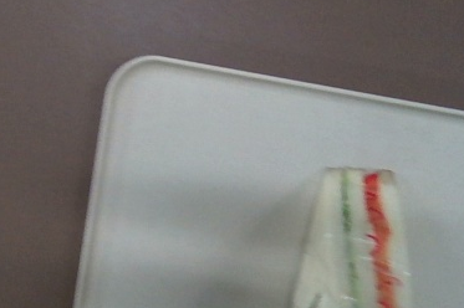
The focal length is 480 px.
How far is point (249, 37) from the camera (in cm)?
34.2
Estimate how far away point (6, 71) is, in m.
0.361
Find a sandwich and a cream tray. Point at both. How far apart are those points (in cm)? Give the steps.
Sandwich: pixel (363, 272), depth ≈ 32.5 cm
Cream tray: pixel (189, 198), depth ≈ 36.4 cm
Gap in the image plane ≈ 12.6 cm
Depth gap = 36.4 - 32.5 = 3.9 cm
Distance = √(gap in the image plane² + depth gap²) = √(12.6² + 3.9²) = 13.2 cm
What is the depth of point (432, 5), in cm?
32.8
